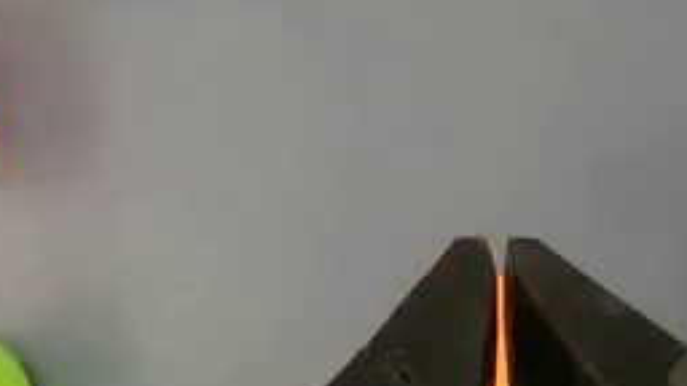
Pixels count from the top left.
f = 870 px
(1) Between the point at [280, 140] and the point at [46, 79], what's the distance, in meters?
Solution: 0.132 m
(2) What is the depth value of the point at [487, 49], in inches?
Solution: 12.5 in
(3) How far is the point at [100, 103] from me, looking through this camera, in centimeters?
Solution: 39.6 cm
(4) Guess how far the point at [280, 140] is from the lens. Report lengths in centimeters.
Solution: 35.1 cm
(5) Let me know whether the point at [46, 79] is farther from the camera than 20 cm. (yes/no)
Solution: yes
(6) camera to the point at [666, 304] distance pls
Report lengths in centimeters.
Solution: 27.6 cm
